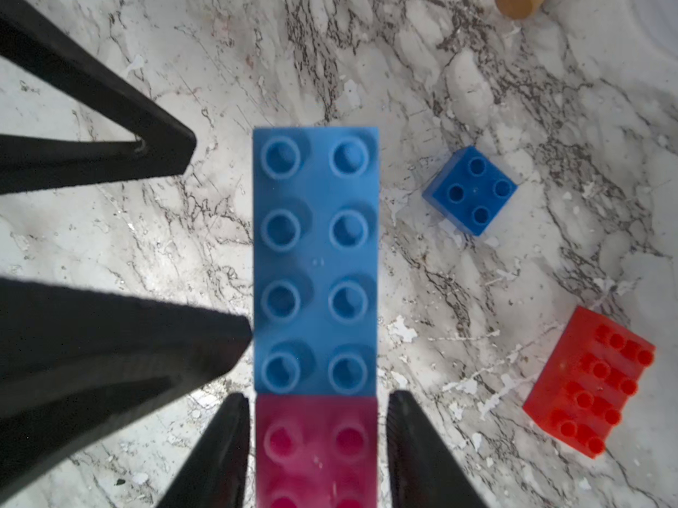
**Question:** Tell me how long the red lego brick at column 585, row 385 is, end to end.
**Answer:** 61 millimetres

